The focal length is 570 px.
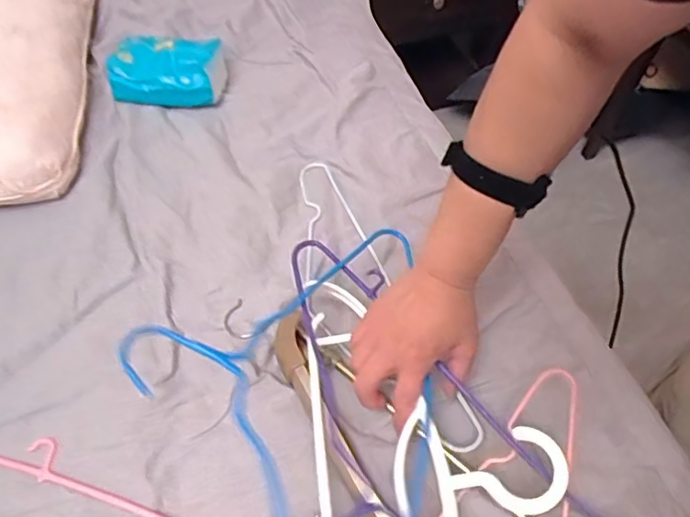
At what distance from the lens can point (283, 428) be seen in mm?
520

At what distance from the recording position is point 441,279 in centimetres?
46.3

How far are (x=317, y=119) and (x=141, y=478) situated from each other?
18.73 inches

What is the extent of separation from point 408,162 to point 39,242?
17.11 inches

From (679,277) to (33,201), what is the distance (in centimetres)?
130.1

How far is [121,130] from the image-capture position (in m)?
0.735

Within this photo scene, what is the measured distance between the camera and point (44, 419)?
520 mm

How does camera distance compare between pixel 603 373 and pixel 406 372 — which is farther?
pixel 603 373

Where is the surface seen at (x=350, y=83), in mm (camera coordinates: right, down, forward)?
(8, -241, 783)

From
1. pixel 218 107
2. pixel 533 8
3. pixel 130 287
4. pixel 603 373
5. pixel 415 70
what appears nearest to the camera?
pixel 533 8

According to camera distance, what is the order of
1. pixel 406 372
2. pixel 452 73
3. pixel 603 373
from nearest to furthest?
pixel 406 372 < pixel 603 373 < pixel 452 73

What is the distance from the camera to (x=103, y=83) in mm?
788

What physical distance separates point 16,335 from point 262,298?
0.235 m

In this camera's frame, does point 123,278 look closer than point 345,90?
Yes

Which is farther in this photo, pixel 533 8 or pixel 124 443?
pixel 124 443

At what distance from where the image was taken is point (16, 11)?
2.367 ft

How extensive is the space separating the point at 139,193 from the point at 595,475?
1.834ft

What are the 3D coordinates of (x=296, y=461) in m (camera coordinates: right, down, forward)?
(-0.043, 0.182, 0.511)

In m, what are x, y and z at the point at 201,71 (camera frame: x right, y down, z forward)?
(-0.183, -0.240, 0.737)

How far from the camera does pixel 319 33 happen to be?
0.866 metres

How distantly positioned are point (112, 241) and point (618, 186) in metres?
1.111

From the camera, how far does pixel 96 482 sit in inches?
19.14

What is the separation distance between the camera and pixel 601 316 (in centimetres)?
122.5
